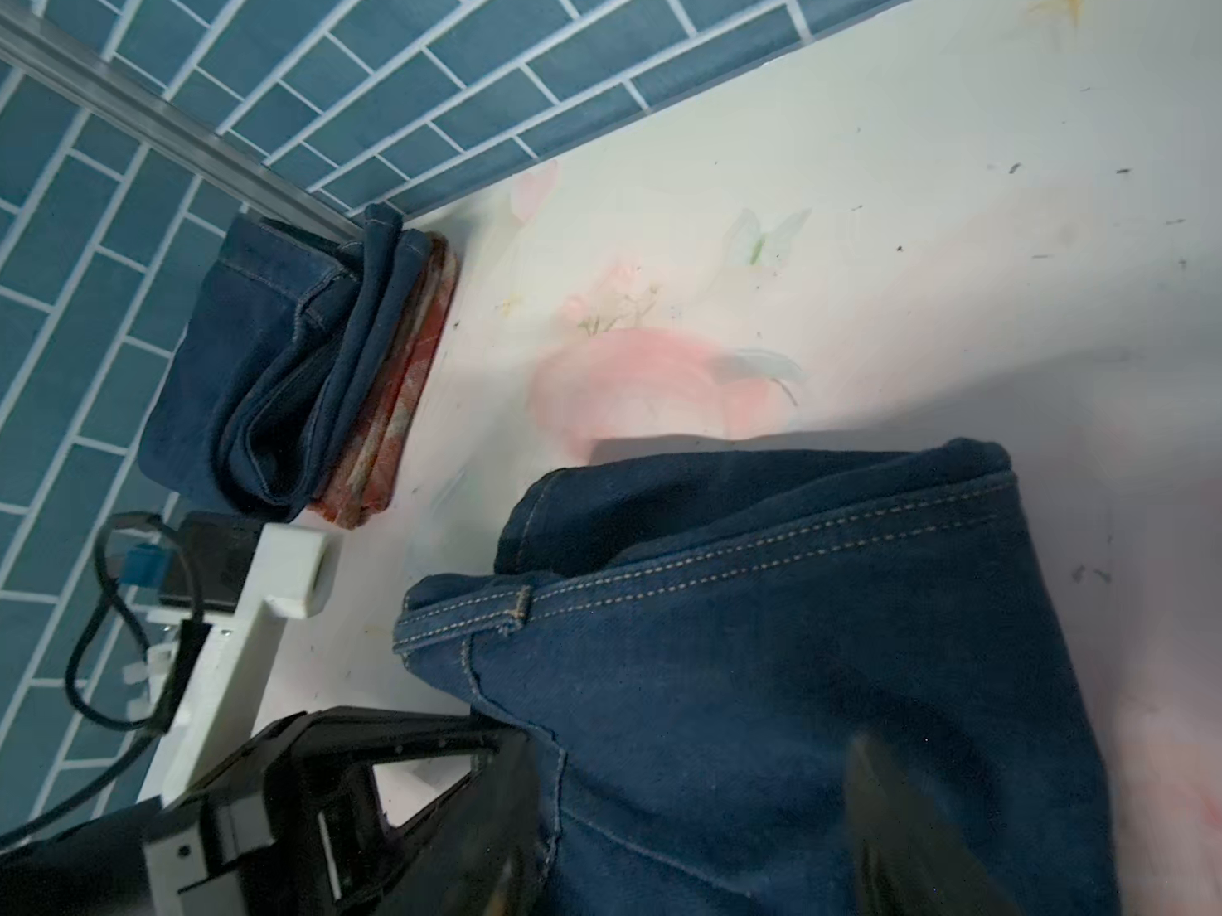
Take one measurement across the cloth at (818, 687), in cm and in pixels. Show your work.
True size ≈ 18.4 cm
Endpoints: (471, 705), (1072, 675)
Size in the image = √((1072 - 471)² + (705 - 675)²) = 602 px
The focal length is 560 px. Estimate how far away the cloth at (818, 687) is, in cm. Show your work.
Distance = focal length × true size / size in the image = 560 × 18.4 / 602 = 17.1 cm
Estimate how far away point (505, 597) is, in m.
0.187
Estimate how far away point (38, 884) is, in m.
0.157
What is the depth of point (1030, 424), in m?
0.182
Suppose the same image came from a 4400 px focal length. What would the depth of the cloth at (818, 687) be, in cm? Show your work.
Distance = focal length × true size / size in the image = 4400 × 18.4 / 602 = 134.5 cm
